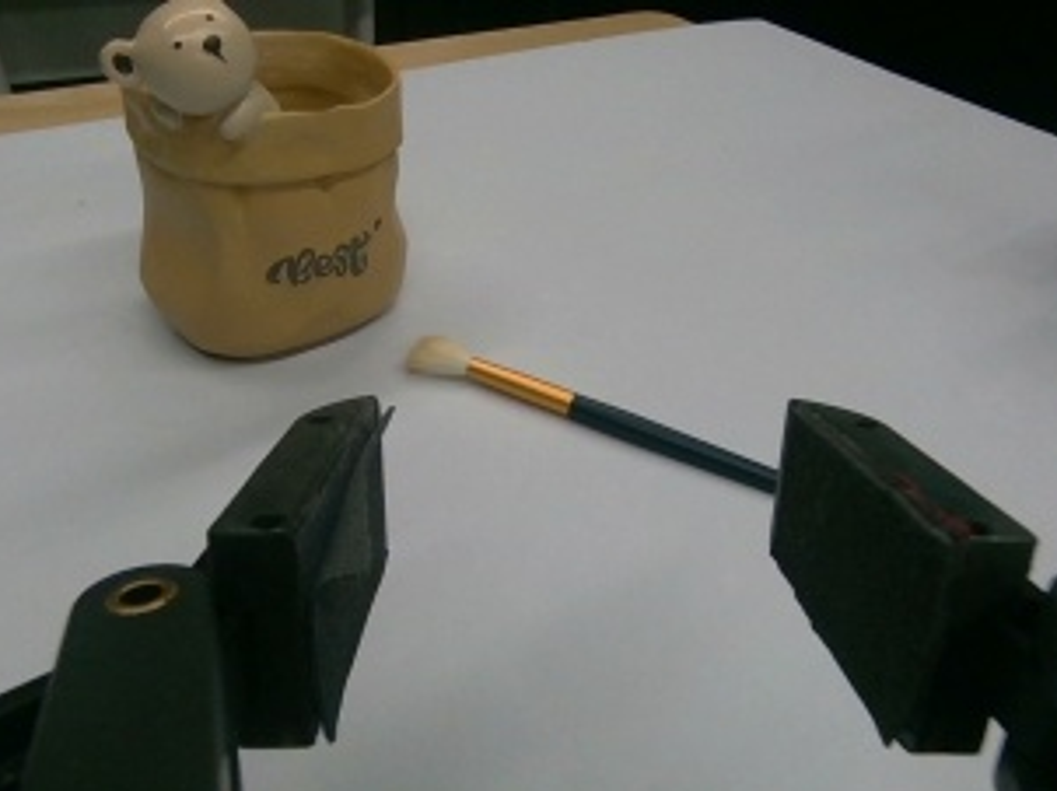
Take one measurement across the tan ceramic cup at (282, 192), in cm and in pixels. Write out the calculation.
Real span: about 7.1 cm
Endpoints: (145, 206), (392, 181)
Apparent span = sqrt((392 - 145)^2 + (206 - 181)^2) = 248 px
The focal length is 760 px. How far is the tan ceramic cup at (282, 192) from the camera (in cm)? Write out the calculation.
Depth = focal length * real span / apparent span = 760 * 7.1 / 248 = 21.8 cm
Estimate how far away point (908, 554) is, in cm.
7.5
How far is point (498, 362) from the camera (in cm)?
25.7
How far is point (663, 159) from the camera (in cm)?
40.0
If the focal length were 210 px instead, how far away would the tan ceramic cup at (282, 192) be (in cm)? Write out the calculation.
Depth = focal length * real span / apparent span = 210 * 7.1 / 248 = 6.0 cm
